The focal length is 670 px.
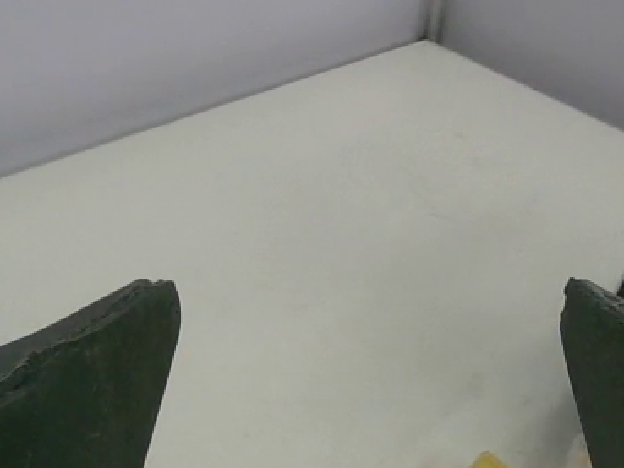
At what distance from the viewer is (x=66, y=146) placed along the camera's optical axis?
2.210ft

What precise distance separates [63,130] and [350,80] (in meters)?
0.33

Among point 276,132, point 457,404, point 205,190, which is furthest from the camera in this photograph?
point 276,132

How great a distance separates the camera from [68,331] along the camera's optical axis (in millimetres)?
112

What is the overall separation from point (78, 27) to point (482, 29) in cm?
51.8

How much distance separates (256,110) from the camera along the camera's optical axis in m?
0.73

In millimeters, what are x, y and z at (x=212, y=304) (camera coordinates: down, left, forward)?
(52, 73, 503)

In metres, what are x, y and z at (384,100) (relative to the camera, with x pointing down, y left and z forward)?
(-0.155, -0.085, 0.760)

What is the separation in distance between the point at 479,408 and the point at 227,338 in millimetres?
180

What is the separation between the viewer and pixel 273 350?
0.47m

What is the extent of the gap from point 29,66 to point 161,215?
184mm

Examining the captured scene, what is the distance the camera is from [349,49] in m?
0.85

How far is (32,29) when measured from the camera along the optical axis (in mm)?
594

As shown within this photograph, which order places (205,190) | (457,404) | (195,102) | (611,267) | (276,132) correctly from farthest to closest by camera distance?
(195,102), (276,132), (205,190), (611,267), (457,404)

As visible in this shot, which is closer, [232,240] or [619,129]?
[232,240]

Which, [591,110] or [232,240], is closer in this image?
[232,240]

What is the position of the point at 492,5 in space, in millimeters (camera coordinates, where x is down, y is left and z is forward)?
(-300, -238, 846)

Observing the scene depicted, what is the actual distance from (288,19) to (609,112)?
401 mm

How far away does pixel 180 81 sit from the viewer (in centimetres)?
71.7

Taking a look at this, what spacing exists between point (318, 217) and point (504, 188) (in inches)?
7.38

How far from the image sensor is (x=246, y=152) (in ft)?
2.18

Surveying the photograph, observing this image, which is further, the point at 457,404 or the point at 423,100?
the point at 423,100

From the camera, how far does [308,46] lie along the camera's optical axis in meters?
0.81
